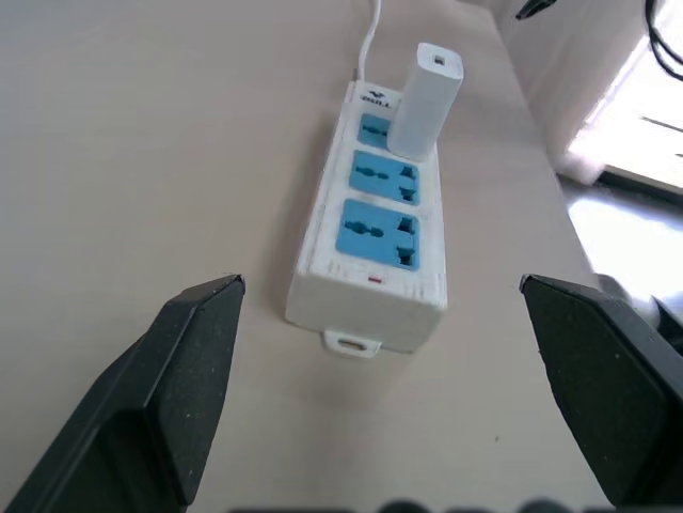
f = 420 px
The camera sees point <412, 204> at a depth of 18.3 centimetres.
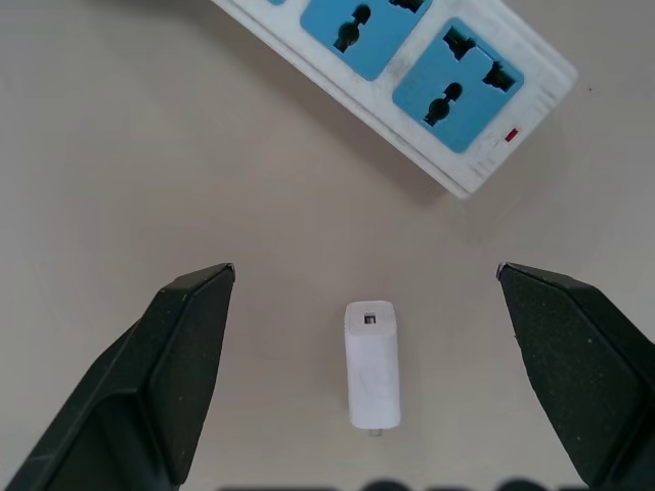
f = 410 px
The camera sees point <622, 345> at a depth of 6.4 centimetres.
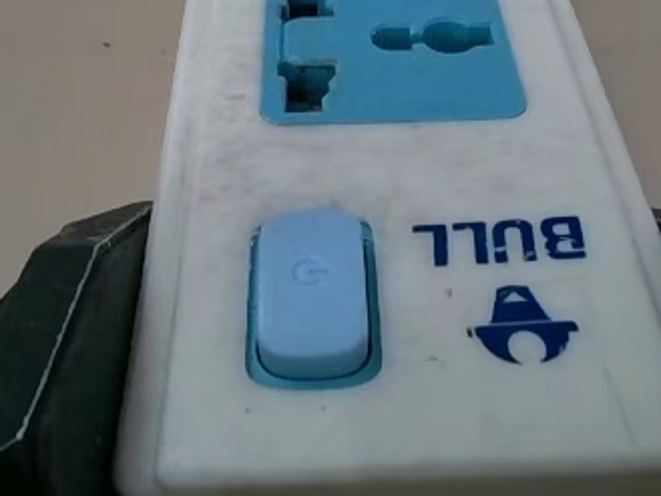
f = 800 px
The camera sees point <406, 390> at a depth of 7.2 centimetres.
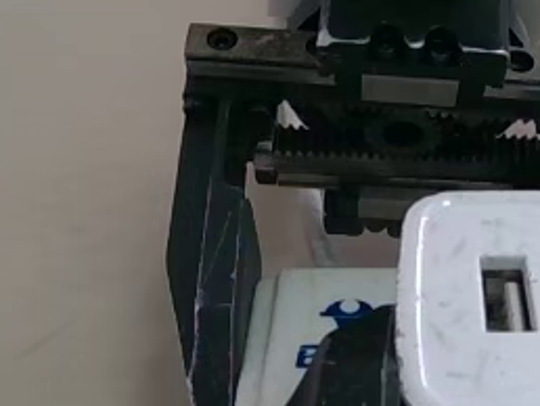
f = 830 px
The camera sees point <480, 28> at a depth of 14.0 centimetres.
